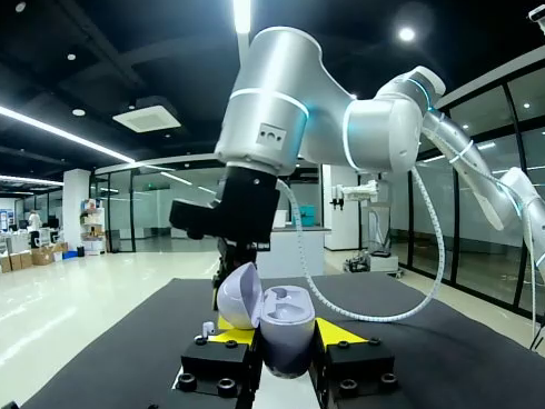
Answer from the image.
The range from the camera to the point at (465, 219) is 2.05 metres.
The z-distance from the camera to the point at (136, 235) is 4.86 metres.
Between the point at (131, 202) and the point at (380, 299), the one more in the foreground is the point at (380, 299).
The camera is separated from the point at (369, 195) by 3.11 metres.
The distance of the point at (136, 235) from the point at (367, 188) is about 4.98 metres.
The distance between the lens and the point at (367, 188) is 3.10 metres.
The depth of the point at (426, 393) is 0.14 metres.
